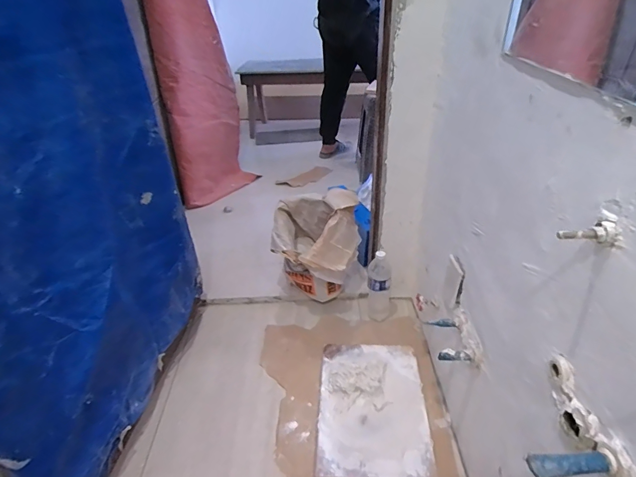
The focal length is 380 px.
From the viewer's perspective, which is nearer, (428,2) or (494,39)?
(494,39)

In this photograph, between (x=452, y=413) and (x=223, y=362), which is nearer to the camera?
(x=452, y=413)

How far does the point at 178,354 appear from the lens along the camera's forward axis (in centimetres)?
126.7

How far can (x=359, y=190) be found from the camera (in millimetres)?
1803

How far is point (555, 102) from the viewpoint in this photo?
51.5 centimetres

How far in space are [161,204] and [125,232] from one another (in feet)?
0.587

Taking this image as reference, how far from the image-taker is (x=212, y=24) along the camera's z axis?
1.827 m

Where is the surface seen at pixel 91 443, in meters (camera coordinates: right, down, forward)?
(-0.490, 0.445, 0.817)

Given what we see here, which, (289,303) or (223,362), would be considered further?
(289,303)

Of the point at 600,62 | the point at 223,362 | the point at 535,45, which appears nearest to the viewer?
the point at 223,362

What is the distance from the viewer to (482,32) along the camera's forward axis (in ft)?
2.372

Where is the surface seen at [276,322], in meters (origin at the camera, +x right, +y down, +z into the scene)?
(-0.147, 0.300, 1.349)

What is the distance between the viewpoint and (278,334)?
1.306 meters

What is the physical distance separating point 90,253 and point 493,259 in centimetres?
82.2

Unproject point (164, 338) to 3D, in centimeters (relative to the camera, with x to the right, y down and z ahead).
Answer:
(-45.4, 29.7, 111.4)

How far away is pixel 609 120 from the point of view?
1.396 feet

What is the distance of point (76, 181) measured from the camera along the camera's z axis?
78.3 cm

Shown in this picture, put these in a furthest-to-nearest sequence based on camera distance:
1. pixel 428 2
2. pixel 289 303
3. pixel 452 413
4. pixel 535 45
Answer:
pixel 535 45 → pixel 289 303 → pixel 452 413 → pixel 428 2

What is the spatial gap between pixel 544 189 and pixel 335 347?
2.747 feet

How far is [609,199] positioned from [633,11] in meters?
1.698

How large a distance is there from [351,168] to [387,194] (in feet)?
3.429

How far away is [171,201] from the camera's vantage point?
1.070 metres

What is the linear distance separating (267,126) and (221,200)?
0.929 m
